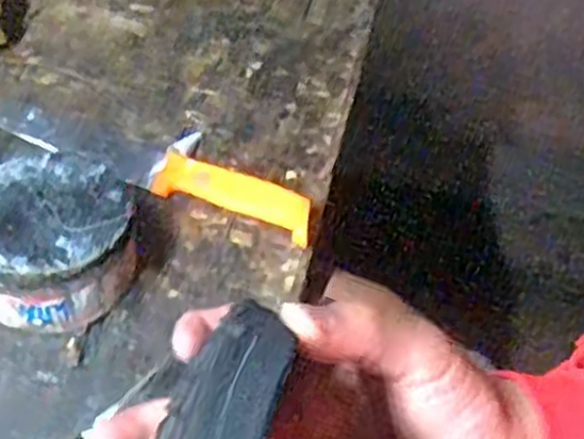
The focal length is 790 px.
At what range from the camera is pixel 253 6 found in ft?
2.23

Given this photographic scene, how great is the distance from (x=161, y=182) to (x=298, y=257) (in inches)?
4.36

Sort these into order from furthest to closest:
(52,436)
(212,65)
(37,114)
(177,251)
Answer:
(212,65)
(37,114)
(177,251)
(52,436)

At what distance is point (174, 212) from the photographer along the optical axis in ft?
1.76

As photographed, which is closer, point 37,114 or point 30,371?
point 30,371

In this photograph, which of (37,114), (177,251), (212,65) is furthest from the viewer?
(212,65)

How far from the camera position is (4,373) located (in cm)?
45.0

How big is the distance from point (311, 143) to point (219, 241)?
116 mm

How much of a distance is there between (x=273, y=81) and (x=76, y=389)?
0.30m

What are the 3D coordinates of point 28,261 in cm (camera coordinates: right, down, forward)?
(-14.6, 2.3, 43.2)

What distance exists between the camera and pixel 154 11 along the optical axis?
26.48 inches

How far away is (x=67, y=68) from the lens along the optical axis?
621 mm

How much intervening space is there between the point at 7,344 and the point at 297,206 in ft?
0.67

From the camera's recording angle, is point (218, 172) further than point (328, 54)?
No

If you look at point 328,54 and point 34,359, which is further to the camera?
point 328,54

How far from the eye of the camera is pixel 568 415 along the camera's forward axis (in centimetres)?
31.5

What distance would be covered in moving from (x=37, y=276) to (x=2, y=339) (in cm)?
5.9

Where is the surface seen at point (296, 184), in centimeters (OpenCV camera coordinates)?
(0.3, -2.5, 57.5)

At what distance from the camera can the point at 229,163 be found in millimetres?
572

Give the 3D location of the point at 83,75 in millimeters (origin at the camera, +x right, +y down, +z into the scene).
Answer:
(-165, -114, 618)

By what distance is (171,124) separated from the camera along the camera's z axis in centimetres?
59.6

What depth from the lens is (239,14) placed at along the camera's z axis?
26.65 inches
